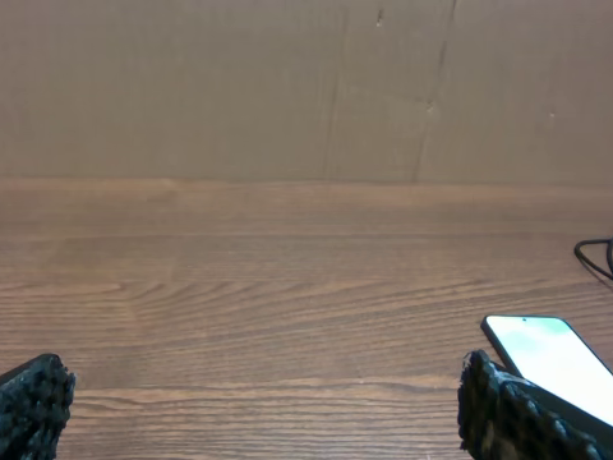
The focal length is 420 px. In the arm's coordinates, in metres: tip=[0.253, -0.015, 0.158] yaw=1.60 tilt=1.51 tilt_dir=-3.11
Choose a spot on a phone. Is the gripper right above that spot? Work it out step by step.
Phone: at (543, 350)
Spot straight below the gripper: below the image
Error right in the image ≈ 0.235 m
Error up in the image ≈ 0.180 m
Image right, in the arm's axes = (cos(yaw), sin(yaw)) = (cos(1.60), sin(1.60)) = (-0.029, 1.000)
Image up, in the arm's axes = (-sin(yaw), cos(yaw)) = (-1.000, -0.029)
Move = error right × image right + error up × image up = 0.235 × (-0.029, 1.000) + 0.180 × (-1.000, -0.029) = (-0.187, 0.230) m
Target = tip + move = (0.253, -0.015) + (-0.187, 0.230) = (0.066, 0.215) m
Distance to move = √((-0.187)² + 0.230²) = 0.296 m
Lined up (within 0.02 m)? 0.296 ≥ 0.02, so no
